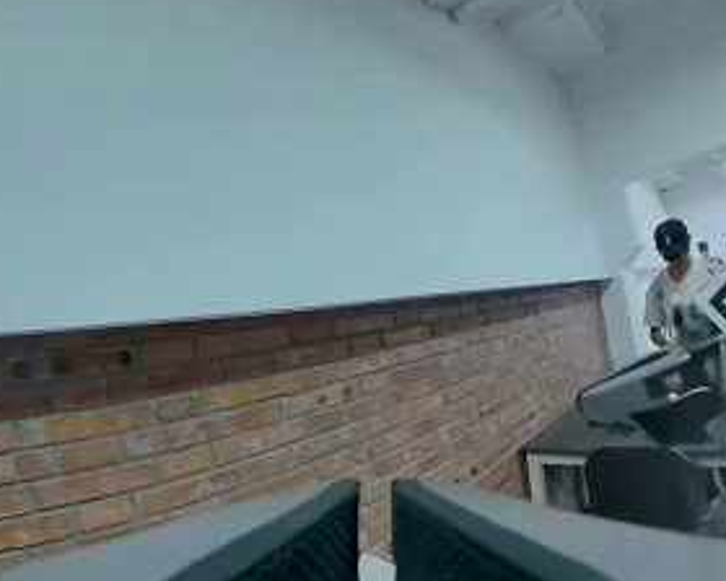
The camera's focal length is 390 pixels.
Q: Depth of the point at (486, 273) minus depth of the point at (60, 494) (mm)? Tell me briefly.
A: I'd say 791 mm.
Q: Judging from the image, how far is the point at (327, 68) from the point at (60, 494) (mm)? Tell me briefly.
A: It's about 1206 mm.
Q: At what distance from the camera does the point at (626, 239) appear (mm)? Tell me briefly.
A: 2548 mm.
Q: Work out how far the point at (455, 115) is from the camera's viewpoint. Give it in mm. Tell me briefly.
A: Approximately 1452 mm.
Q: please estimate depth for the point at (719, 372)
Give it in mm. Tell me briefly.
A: I'd say 234 mm.
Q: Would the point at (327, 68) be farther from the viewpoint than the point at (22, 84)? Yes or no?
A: yes
